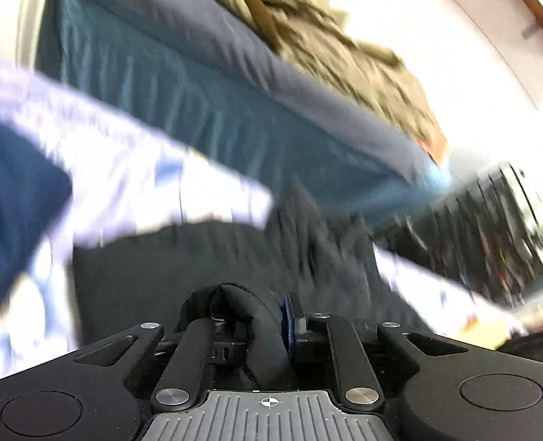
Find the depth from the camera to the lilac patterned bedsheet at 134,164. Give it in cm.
33.9 centimetres

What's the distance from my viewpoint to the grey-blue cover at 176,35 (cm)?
71.9 centimetres

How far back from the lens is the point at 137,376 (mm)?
68 millimetres

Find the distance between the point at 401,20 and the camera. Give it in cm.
106.3 centimetres

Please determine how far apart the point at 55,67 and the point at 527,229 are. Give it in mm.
1922 millimetres

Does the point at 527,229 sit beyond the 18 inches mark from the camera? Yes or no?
yes

